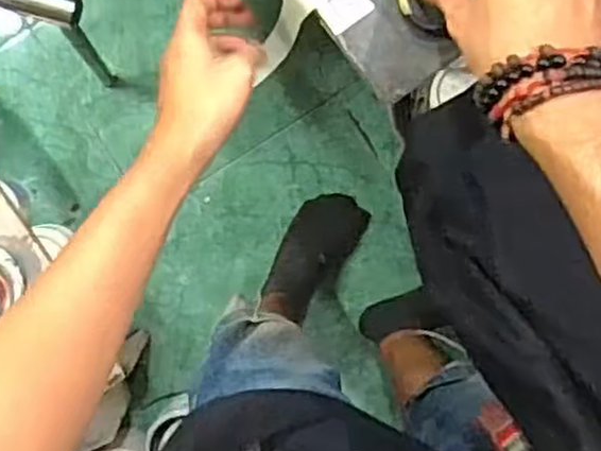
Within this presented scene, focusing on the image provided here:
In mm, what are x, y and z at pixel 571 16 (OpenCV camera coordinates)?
(148, -116, 423)

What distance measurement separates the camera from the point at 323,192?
4.701 ft

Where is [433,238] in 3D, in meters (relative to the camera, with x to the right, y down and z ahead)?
(0.091, 0.006, 0.553)

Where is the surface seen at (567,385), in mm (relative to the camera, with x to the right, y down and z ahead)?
(170, 99, 532)

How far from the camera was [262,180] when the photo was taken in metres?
1.416

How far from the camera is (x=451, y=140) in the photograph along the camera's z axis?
0.534 m

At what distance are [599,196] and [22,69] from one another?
3.987 ft

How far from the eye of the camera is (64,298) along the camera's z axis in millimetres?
449

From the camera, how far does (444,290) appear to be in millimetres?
564

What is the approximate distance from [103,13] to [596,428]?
3.599 ft

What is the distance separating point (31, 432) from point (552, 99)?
314mm

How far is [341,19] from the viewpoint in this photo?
0.522 meters

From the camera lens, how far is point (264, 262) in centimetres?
144.6

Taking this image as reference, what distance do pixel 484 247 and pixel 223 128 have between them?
0.196 meters

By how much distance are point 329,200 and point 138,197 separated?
0.968 metres

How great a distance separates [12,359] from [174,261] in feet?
3.310

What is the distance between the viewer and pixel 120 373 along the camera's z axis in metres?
1.224

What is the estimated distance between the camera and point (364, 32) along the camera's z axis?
527 mm
